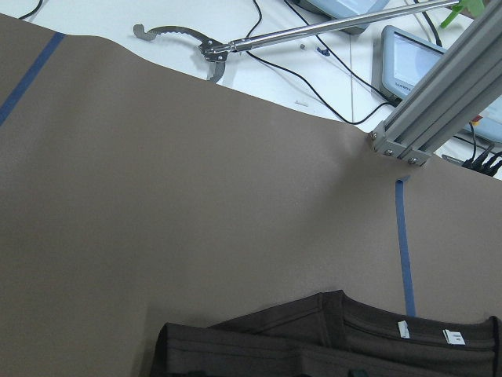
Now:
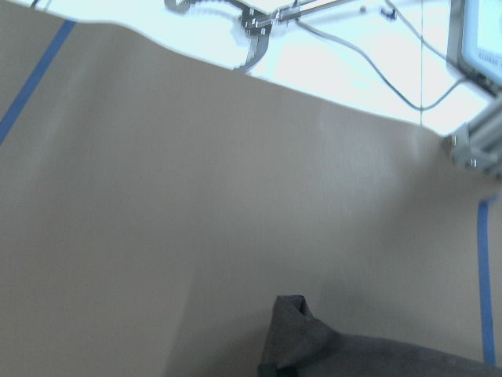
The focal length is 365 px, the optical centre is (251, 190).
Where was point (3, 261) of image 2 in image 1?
[36, 179]
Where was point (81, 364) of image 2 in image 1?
[109, 255]
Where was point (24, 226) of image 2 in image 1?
[52, 154]
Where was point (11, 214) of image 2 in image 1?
[39, 145]
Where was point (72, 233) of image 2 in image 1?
[93, 160]
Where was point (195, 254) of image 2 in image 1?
[196, 178]
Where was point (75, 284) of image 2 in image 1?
[99, 197]
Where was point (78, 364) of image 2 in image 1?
[107, 255]
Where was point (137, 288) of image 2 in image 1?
[150, 202]
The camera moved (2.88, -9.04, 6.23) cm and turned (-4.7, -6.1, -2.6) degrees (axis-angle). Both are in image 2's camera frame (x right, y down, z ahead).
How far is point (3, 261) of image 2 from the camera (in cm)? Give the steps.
Match in image 1: (36, 179)
Lens distortion: small
With the camera's turn undone = (36, 179) rotated by (4.7, 6.1, 2.6) degrees = (86, 142)
Disparity in y = 142 - 261 = -119 px
Pixels from centre = 142 - 190 = -48 px
Depth = (focal length * move down - pixels from centre * move ahead) / disparity = (365 * (-9.04) - (-48) * 6.23) / (-119) = (-3299.6 - (-299.04)) / (-119) = -3000.56 / (-119) = 25.2 cm
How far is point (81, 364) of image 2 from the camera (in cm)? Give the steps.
Match in image 1: (109, 255)
Lens distortion: small
With the camera's turn undone = (109, 255) rotated by (4.7, 6.1, 2.6) degrees = (151, 217)
Disparity in y = 217 - 364 = -147 px
Pixels from centre = 217 - 190 = 27 px
Depth = (focal length * move down - pixels from centre * move ahead) / disparity = (365 * (-9.04) - 27 * 6.23) / (-147) = (-3299.6 - 168.21) / (-147) = -3467.81 / (-147) = 23.6 cm
